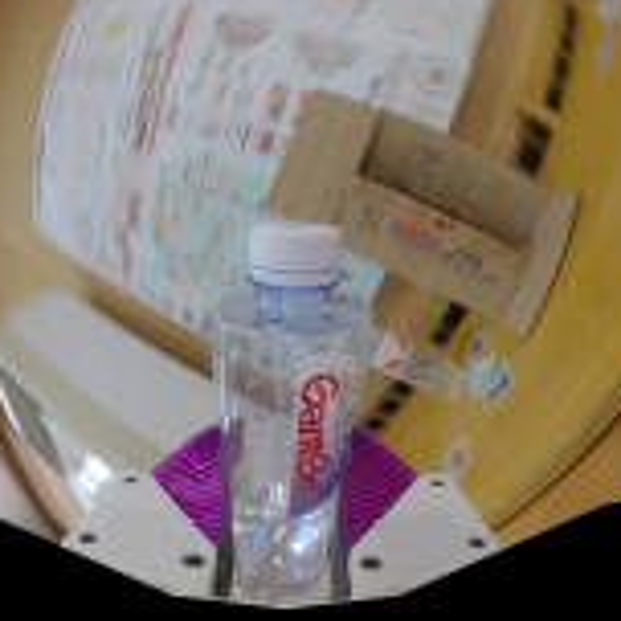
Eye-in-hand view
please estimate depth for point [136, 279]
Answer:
roughly 37 inches
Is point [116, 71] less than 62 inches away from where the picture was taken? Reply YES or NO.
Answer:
YES
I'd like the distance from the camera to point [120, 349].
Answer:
roughly 35 inches
